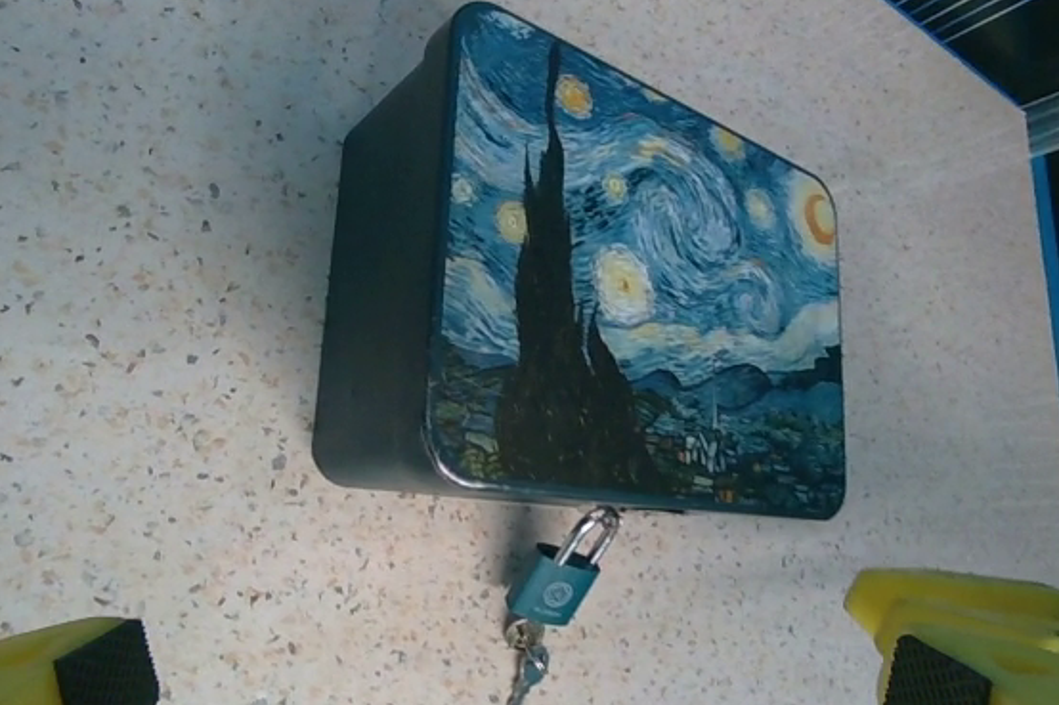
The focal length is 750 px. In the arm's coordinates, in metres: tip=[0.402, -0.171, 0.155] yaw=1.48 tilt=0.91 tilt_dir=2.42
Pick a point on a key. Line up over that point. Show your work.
Key: at (526, 681)
Where the gripper would land: (199, 597)
Offset right in the image ≈ 0.112 m
Offset up in the image ≈ -0.031 m
Image right, in the arm's axes = (cos(yaw), sin(yaw)) = (cos(1.48), sin(1.48)) = (0.091, 0.996)
Image up, in the arm's axes = (-sin(yaw), cos(yaw)) = (-0.996, 0.091)
Move = offset right × image right + offset up × image up = 0.112 × (0.091, 0.996) + (-0.031) × (-0.996, 0.091) = (0.041, 0.109) m
New position = tip + move = (0.402, -0.171) + (0.041, 0.109) = (0.443, -0.062) m
Distance to move = √(0.041² + 0.109²) = 0.116 m
Lined up to begin with (within 0.02 m)? 0.116 ≥ 0.02, so no
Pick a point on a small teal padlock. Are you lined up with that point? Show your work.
Small teal padlock: at (557, 593)
Where the gripper would land: (199, 597)
Offset right in the image ≈ 0.108 m
Offset up in the image ≈ 0.000 m
Image right, in the arm's axes = (cos(yaw), sin(yaw)) = (cos(1.48), sin(1.48)) = (0.091, 0.996)
Image up, in the arm's axes = (-sin(yaw), cos(yaw)) = (-0.996, 0.091)
Move = offset right × image right + offset up × image up = 0.108 × (0.091, 0.996) + 0.000 × (-0.996, 0.091) = (0.010, 0.108) m
New position = tip + move = (0.402, -0.171) + (0.010, 0.108) = (0.412, -0.063) m
Distance to move = √(0.010² + 0.108²) = 0.108 m
Lined up (within 0.02 m)? 0.108 ≥ 0.02, so no
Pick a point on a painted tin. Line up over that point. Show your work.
Painted tin: at (635, 255)
Where the gripper would land: (199, 597)
Offset right in the image ≈ 0.092 m
Offset up in the image ≈ 0.098 m
Image right, in the arm's axes = (cos(yaw), sin(yaw)) = (cos(1.48), sin(1.48)) = (0.091, 0.996)
Image up, in the arm's axes = (-sin(yaw), cos(yaw)) = (-0.996, 0.091)
Move = offset right × image right + offset up × image up = 0.092 × (0.091, 0.996) + 0.098 × (-0.996, 0.091) = (-0.089, 0.101) m
New position = tip + move = (0.402, -0.171) + (-0.089, 0.101) = (0.313, -0.070) m
Distance to move = √((-0.089)² + 0.101²) = 0.135 m
Lined up to begin with (within 0.02 m)? 0.135 ≥ 0.02, so no
